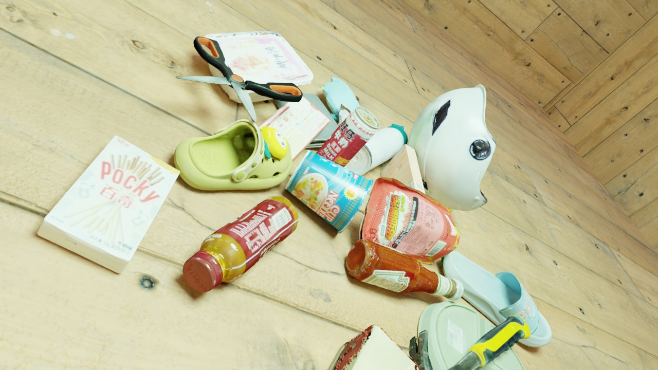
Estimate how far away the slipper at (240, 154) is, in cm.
64.4
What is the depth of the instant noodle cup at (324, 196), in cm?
71.9
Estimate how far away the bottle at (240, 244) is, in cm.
55.3
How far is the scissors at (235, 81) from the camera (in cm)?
70.4
